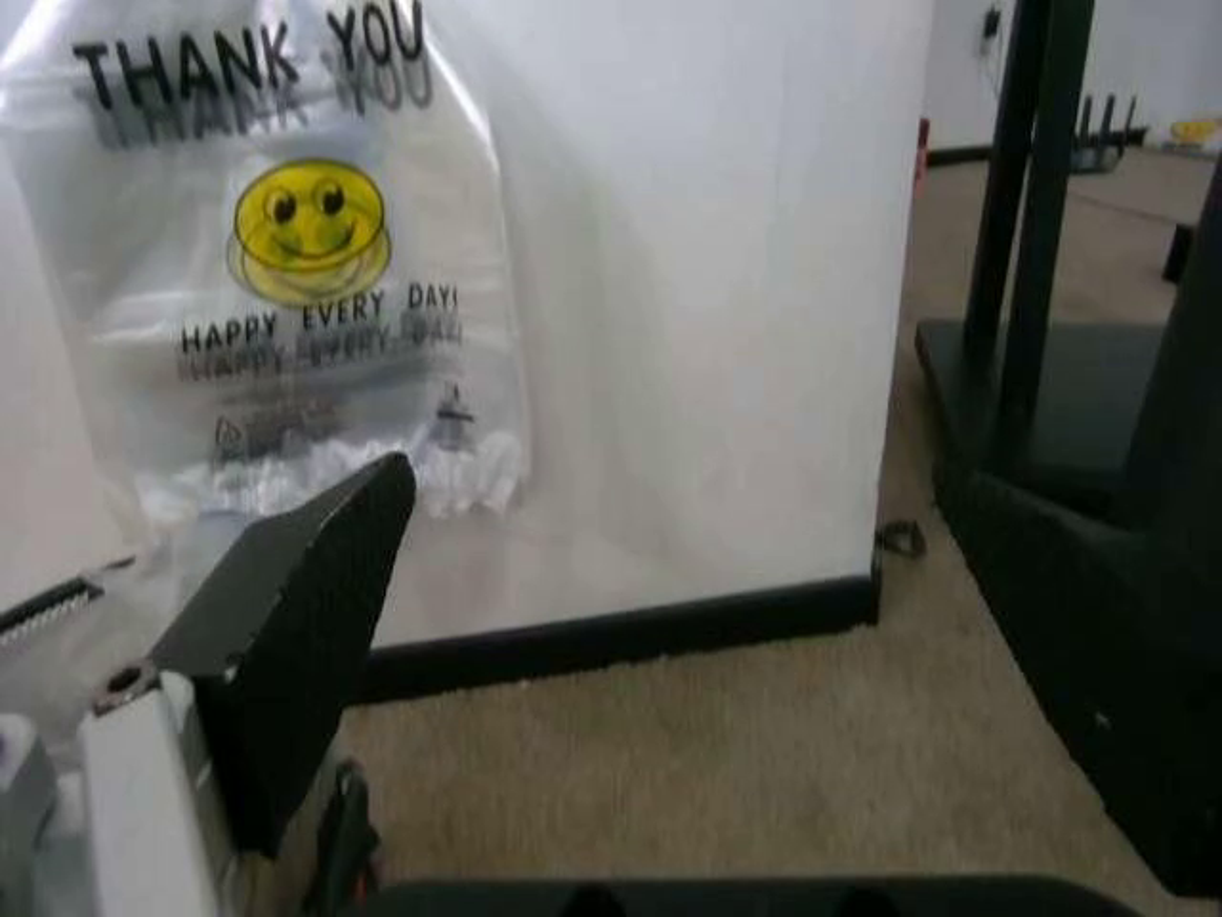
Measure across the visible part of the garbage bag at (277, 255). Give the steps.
Physical size: about 31.4 cm
Opposite edges: (40, 266), (504, 246)
Size in the image = sqrt((504 - 40)^2 + (266 - 246)^2) = 464 px
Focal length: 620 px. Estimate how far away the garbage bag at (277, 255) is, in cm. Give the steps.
Distance = focal length * physical size / size in the image = 620 * 31.4 / 464 = 42.0 cm
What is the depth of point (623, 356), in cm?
55.3
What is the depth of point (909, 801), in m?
0.53
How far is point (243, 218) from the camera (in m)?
0.45
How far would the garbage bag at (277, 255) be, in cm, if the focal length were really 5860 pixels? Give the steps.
Distance = focal length * physical size / size in the image = 5860 * 31.4 / 464 = 396.6 cm
